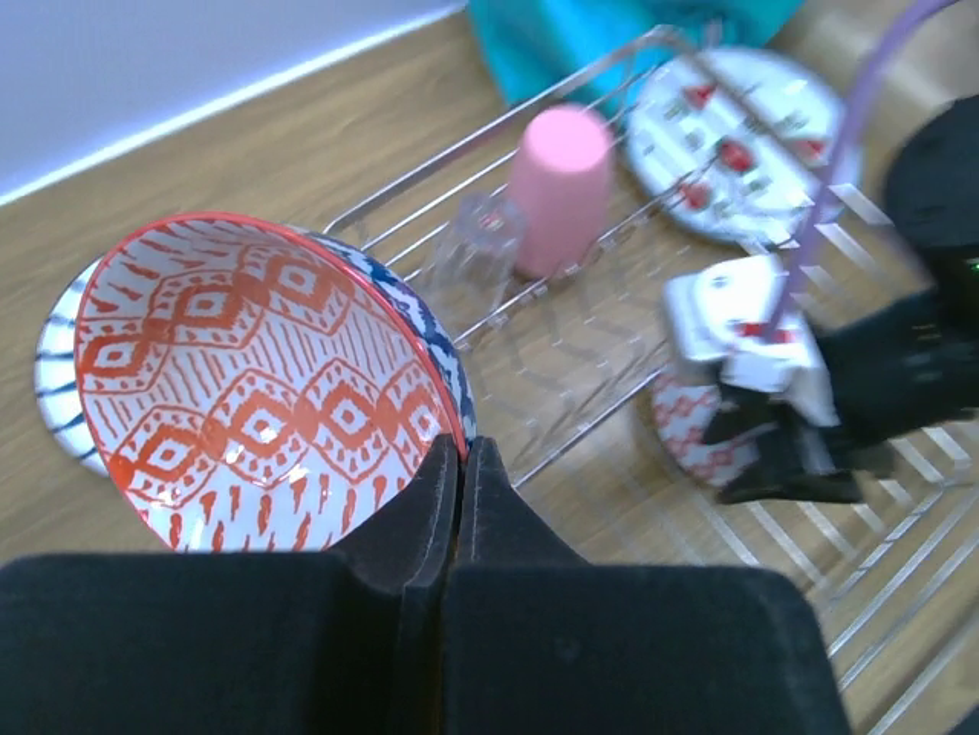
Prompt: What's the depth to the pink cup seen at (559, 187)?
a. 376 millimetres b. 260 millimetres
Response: a

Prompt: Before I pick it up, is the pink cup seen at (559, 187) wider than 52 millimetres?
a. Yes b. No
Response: a

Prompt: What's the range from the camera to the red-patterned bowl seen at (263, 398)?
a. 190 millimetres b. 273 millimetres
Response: a

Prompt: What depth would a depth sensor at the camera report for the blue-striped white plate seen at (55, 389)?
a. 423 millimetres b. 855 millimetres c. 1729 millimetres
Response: a

